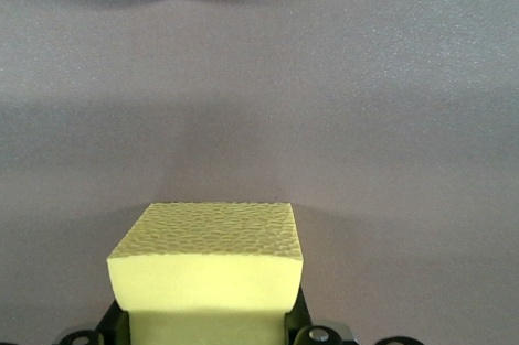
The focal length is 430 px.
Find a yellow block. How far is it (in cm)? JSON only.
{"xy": [207, 273], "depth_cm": 12.4}
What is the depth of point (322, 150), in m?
0.180
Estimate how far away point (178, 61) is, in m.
0.178
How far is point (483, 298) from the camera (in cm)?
18.5
